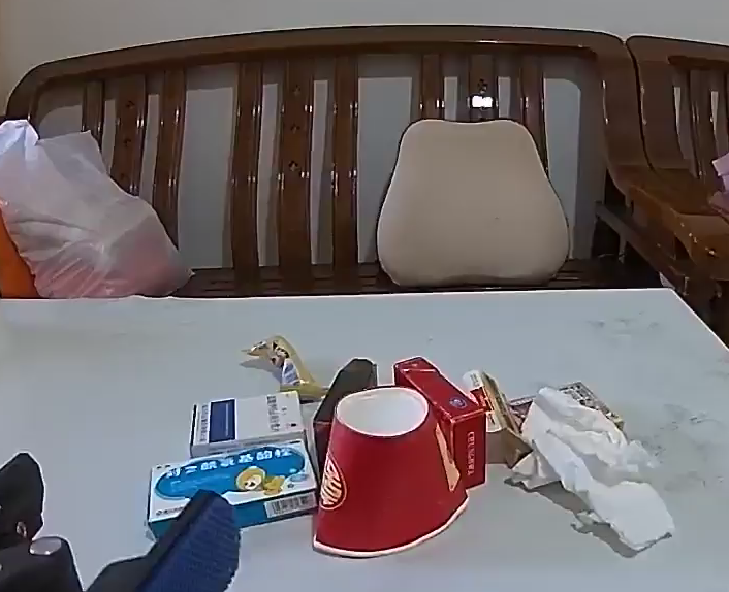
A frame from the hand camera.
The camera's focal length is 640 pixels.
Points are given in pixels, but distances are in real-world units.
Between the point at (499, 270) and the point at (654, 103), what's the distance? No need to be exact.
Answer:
I'd say 0.6 m.
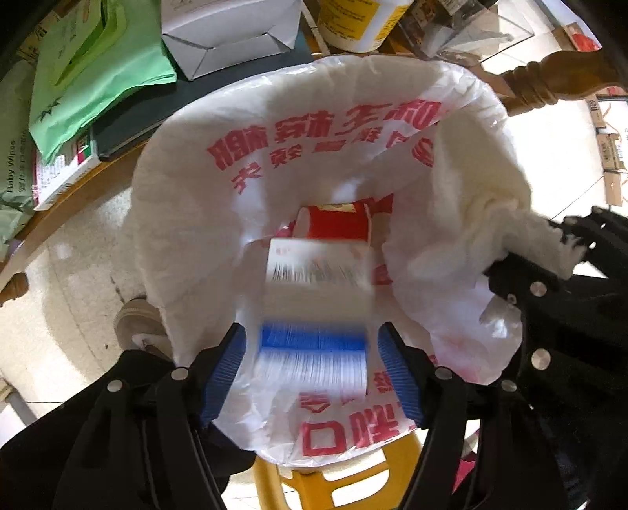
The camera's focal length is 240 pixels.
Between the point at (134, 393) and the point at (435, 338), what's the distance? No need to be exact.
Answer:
I'd say 0.2 m.
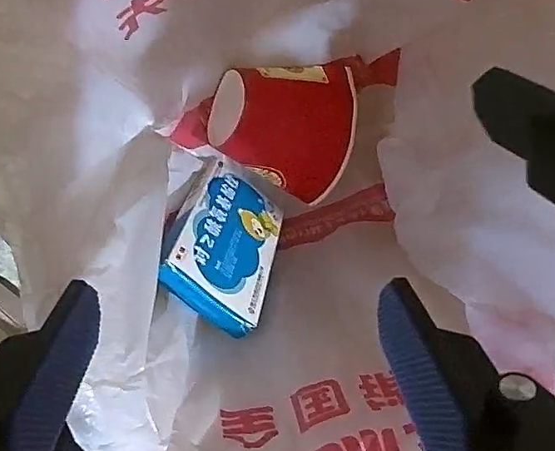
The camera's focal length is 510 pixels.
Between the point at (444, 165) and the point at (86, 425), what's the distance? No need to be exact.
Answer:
I'd say 0.2 m.
